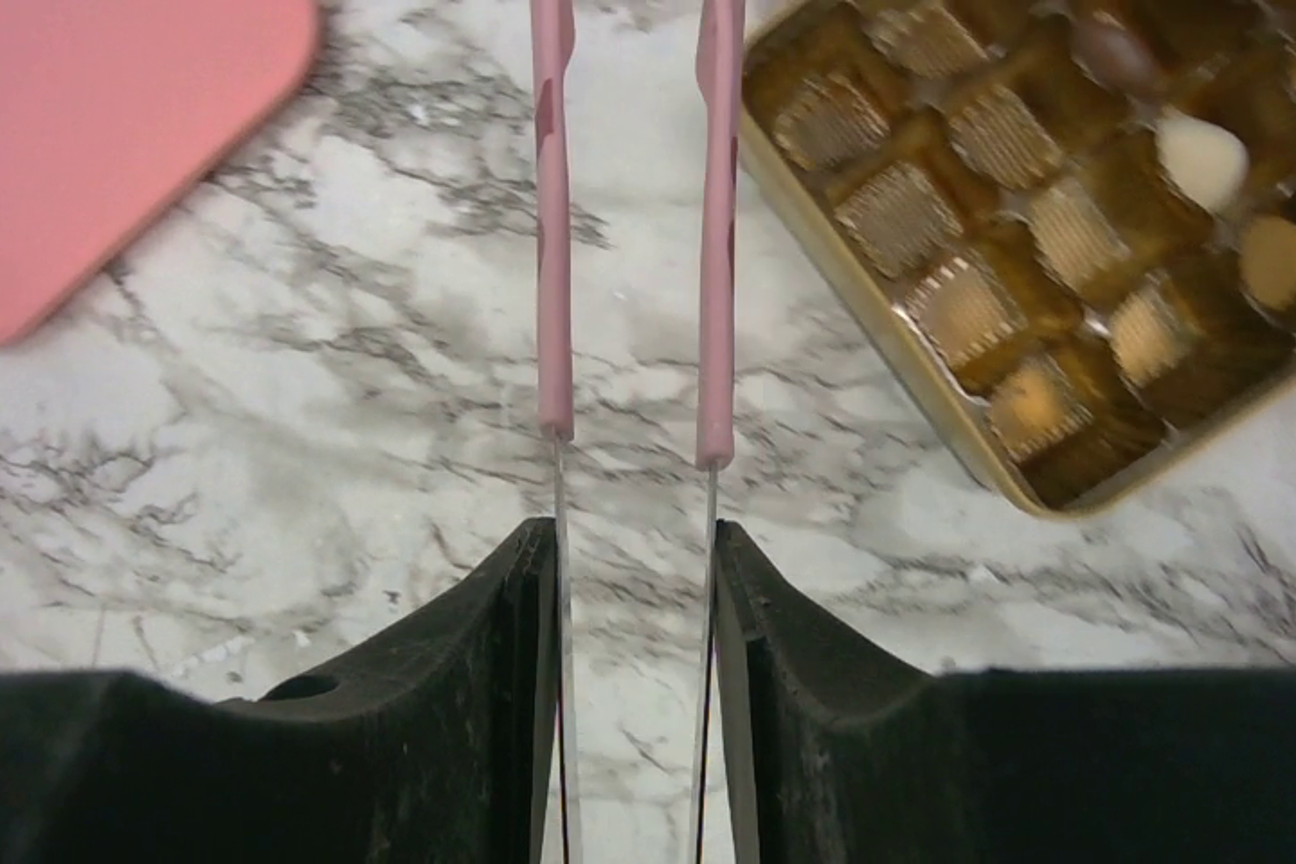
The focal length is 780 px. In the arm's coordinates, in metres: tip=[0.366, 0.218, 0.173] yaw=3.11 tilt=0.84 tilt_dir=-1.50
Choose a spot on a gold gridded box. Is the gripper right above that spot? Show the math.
Gold gridded box: pixel (1178, 269)
Going straight down, the gripper lands at: (700, 468)
Offset right in the picture ~ 0.160 m
Offset up in the picture ~ 0.068 m
Picture right, in the arm's axes = (cos(yaw), sin(yaw)) = (cos(3.11), sin(3.11)) = (-1.000, 0.032)
Picture up, in the arm's axes = (-sin(yaw), cos(yaw)) = (-0.032, -1.000)
Move = offset right * picture right + offset up * picture up = 0.160 * (-1.000, 0.032) + 0.068 * (-0.032, -1.000) = (-0.162, -0.063) m
New position = tip + move = (0.366, 0.218) + (-0.162, -0.063) = (0.204, 0.155) m
Length of the move = sqrt((-0.162)**2 + (-0.063)**2) = 0.174 m
Lined up (within 0.02 m)? 0.174 >= 0.02, so no
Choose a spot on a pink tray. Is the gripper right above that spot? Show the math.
Pink tray: pixel (74, 99)
Going straight down, the gripper lands at: (700, 468)
Offset right in the picture ~ -0.257 m
Offset up in the picture ~ 0.153 m
Picture right, in the arm's axes = (cos(yaw), sin(yaw)) = (cos(3.11), sin(3.11)) = (-1.000, 0.032)
Picture up, in the arm's axes = (-sin(yaw), cos(yaw)) = (-0.032, -1.000)
Move = offset right * picture right + offset up * picture up = -0.257 * (-1.000, 0.032) + 0.153 * (-0.032, -1.000) = (0.252, -0.161) m
New position = tip + move = (0.366, 0.218) + (0.252, -0.161) = (0.618, 0.057) m
Length of the move = sqrt(0.252**2 + (-0.161)**2) = 0.299 m
Lined up (within 0.02 m)? 0.299 >= 0.02, so no
